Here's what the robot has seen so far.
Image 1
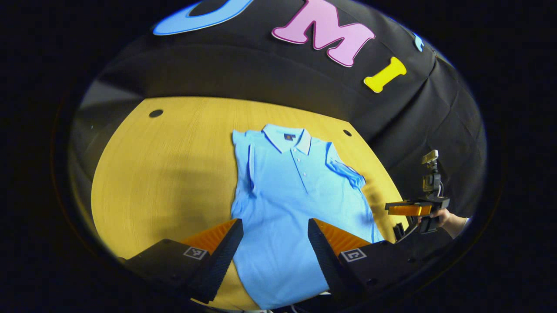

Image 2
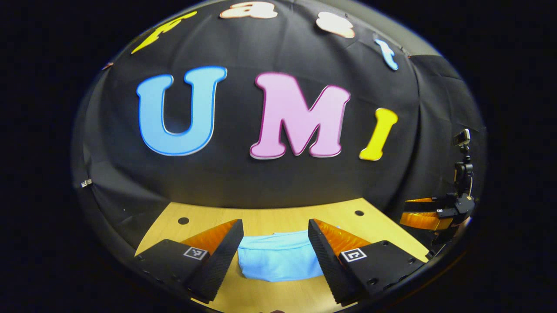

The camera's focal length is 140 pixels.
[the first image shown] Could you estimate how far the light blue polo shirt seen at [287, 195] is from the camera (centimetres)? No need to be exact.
It's roughly 29 cm from the lens.
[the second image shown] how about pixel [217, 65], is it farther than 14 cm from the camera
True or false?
True.
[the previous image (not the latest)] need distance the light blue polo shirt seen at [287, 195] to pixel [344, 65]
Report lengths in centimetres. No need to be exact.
Somewhere around 55 cm.
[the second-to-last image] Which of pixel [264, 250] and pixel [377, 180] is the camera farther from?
Pixel [377, 180] is deeper.
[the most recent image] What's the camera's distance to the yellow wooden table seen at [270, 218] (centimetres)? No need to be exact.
Roughly 59 cm.
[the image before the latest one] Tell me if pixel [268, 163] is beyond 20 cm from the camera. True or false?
True.
